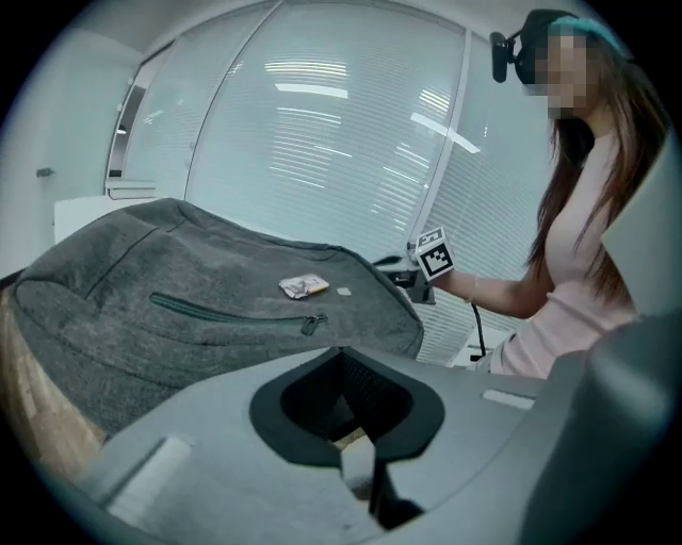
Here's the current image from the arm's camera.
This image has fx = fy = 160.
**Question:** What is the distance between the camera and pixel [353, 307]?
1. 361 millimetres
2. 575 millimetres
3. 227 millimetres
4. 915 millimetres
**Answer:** 3

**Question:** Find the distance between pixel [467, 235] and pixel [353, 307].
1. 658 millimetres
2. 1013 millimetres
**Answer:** 1

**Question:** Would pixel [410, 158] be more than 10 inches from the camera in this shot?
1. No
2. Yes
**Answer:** 2

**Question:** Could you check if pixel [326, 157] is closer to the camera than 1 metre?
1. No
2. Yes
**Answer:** 2

